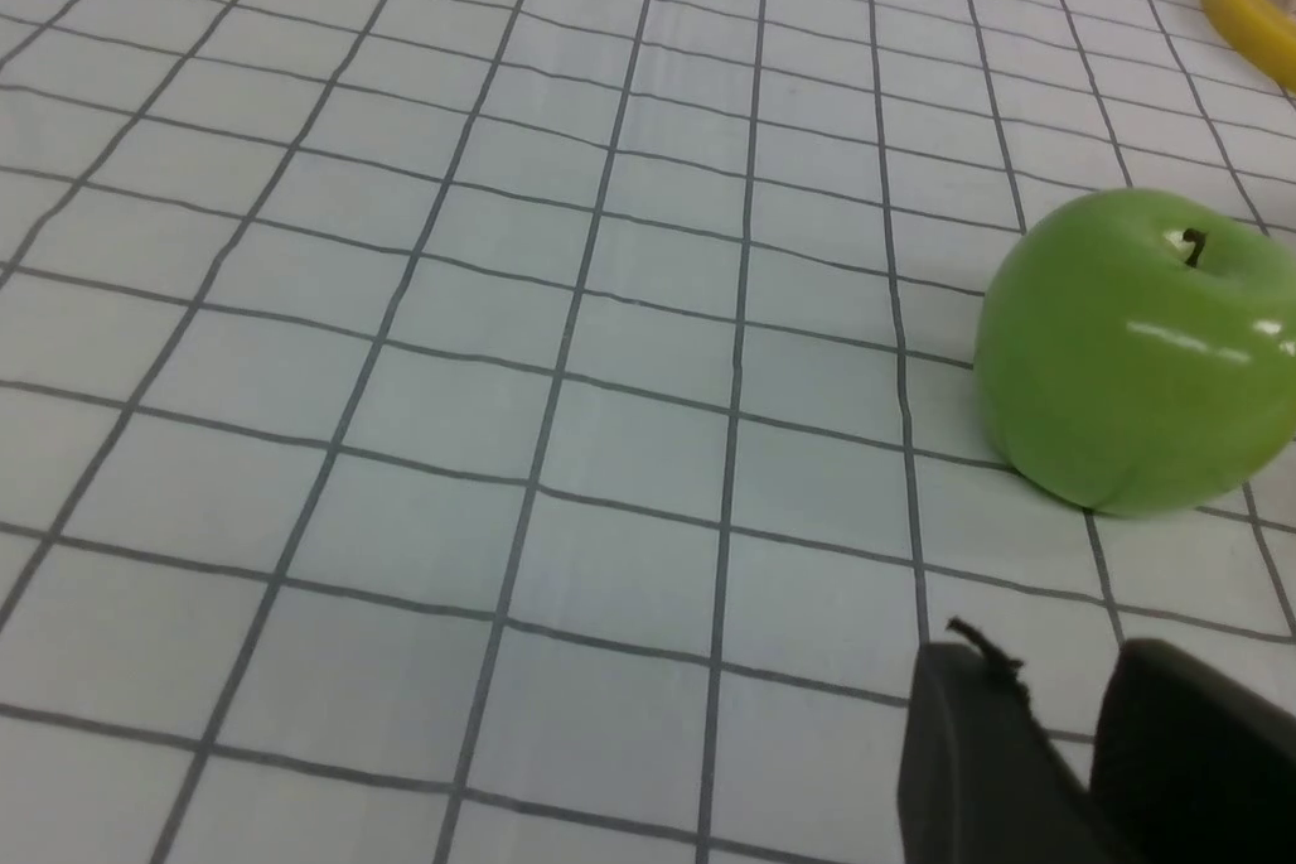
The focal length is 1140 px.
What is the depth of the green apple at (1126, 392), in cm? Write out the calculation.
Real size ≈ 7.8 cm
Edge pixels: (1071, 503), (1216, 213)
Size in the image = √((1216 - 1071)² + (503 - 213)²) = 324 px
Depth = focal length · real size / size in the image = 1140 · 7.8 / 324 = 27.4 cm
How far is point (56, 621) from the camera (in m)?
0.223
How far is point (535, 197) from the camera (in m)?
0.352
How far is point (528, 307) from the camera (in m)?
0.314
